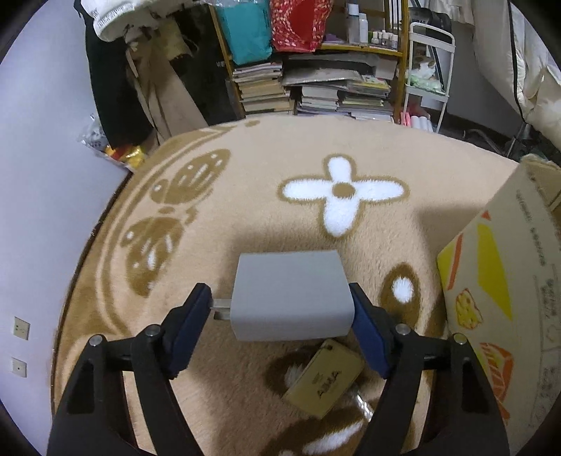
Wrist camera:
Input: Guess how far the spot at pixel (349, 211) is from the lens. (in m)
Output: 0.173
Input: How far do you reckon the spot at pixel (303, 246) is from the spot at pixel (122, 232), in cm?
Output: 22.8
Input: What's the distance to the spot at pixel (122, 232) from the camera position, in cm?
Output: 22.7
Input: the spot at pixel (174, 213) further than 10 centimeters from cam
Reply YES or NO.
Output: YES
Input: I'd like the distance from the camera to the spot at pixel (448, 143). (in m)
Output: 0.217
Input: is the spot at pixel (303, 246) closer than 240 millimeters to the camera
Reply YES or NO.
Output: YES
